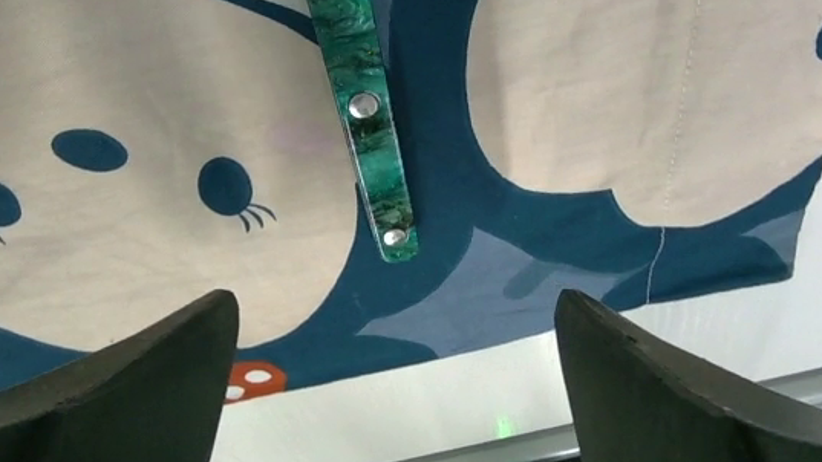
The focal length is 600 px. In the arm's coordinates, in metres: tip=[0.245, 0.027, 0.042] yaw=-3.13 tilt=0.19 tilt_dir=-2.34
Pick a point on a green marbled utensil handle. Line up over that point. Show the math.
Green marbled utensil handle: at (354, 61)
Where the gripper would land: (384, 234)
Error right in the picture ≈ -0.005 m
Error up in the picture ≈ 0.055 m
Picture right, in the arm's axes = (cos(yaw), sin(yaw)) = (cos(-3.13), sin(-3.13)) = (-1.000, -0.012)
Picture up, in the arm's axes = (-sin(yaw), cos(yaw)) = (0.012, -1.000)
Move = error right · picture right + error up · picture up = -0.005 · (-1.000, -0.012) + 0.055 · (0.012, -1.000) = (0.006, -0.055) m
Target = tip + move = (0.245, 0.027) + (0.006, -0.055) = (0.251, -0.028) m
Distance to move = √(0.006² + (-0.055)²) = 0.055 m
Lined up before the move (within 0.02 m)? 0.055 ≥ 0.02, so no
